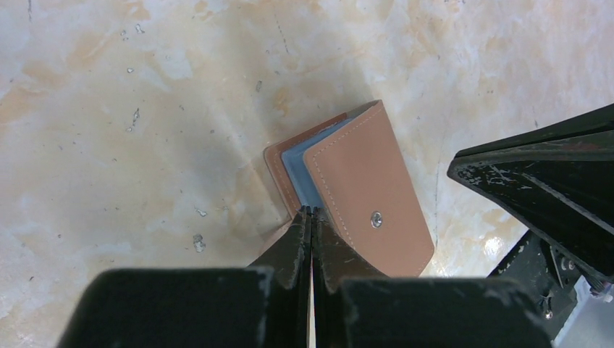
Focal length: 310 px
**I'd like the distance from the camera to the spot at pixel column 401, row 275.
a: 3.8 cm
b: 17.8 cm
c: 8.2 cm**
b

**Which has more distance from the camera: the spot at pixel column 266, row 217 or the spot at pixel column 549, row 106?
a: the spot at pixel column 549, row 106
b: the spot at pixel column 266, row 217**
a

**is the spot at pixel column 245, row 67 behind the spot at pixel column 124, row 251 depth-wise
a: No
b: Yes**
b

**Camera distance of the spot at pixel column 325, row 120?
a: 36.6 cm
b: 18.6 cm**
b

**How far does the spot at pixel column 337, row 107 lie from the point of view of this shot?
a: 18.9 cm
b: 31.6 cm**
a

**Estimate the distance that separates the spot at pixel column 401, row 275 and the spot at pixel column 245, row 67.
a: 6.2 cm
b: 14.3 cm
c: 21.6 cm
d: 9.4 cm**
b

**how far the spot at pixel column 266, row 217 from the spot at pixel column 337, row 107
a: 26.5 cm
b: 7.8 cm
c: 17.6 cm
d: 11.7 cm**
b

